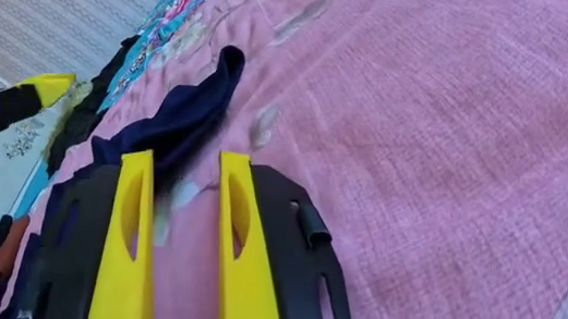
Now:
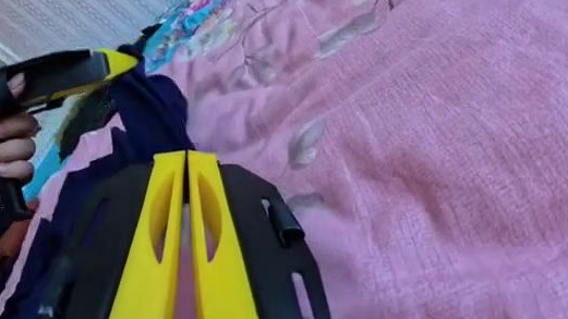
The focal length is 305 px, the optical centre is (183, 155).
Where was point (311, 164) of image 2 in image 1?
[267, 145]
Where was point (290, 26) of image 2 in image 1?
[251, 21]
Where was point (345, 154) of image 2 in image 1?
[294, 131]
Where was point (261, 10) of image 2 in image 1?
[225, 10]
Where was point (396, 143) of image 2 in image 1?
[340, 113]
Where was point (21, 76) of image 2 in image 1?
moved
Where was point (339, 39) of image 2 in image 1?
[293, 27]
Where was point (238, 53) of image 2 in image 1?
[205, 53]
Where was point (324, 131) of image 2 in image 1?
[278, 112]
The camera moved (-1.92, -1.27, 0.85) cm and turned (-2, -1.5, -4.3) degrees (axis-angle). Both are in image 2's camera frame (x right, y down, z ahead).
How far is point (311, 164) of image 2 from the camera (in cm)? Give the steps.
Match in image 1: (267, 145)
Lens distortion: too large to triangulate
Depth by eye ≈ 15.6 cm
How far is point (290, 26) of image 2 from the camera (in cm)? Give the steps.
Match in image 1: (251, 21)
Lens distortion: too large to triangulate
Depth by eye ≈ 28.0 cm
